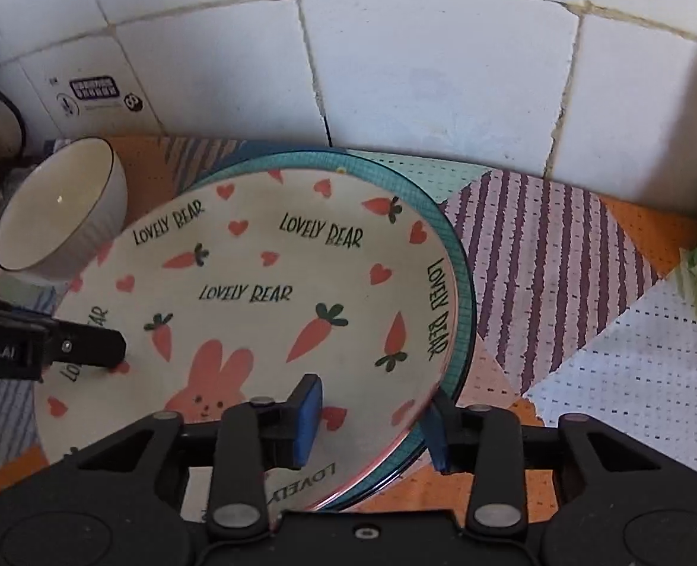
Is distance camera to the surface at (x=252, y=455) smaller than 18cm?

Yes

Give me the direct distance from the surface at (x=252, y=455) to the surface at (x=234, y=199). [centimetres] Reply in plain English.

The distance is about 17.2cm.

Report the depth value at the surface at (x=195, y=239). [centimetres] Reply in plain English.

It's about 22.0cm away.

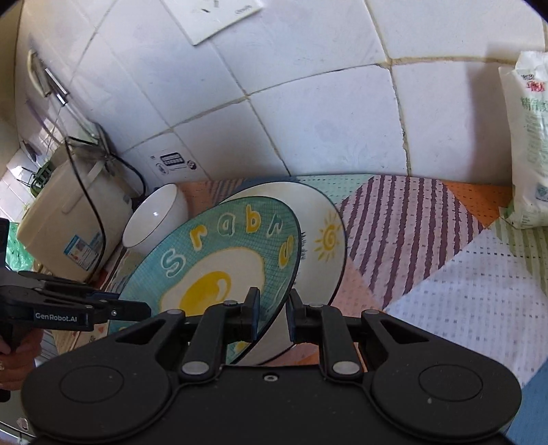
Is distance camera to the surface at (x=104, y=214) smaller than 30cm?

No

Give me the direct distance from the surface at (x=81, y=219) to the surface at (x=270, y=184). [centimetres] Reply in plain English.

The distance is about 37.9cm.

Report the depth value at the surface at (x=228, y=283). [centimetres] Reply in plain English.

It's about 19.4cm away.

